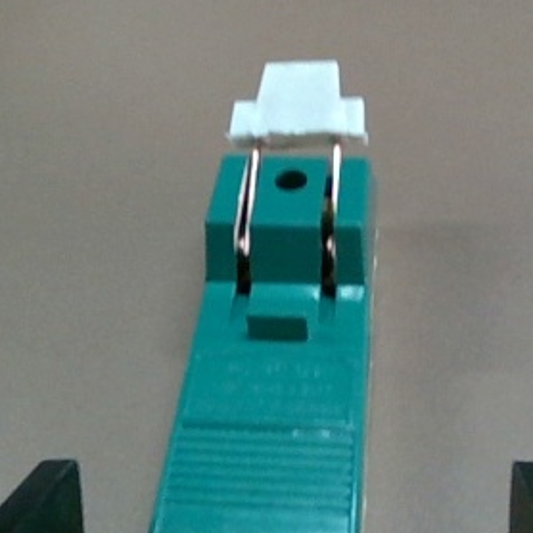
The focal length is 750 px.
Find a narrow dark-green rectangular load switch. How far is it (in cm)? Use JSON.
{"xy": [261, 493], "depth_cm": 15.6}
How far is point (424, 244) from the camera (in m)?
0.246
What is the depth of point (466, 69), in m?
0.315
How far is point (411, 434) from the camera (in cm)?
19.8
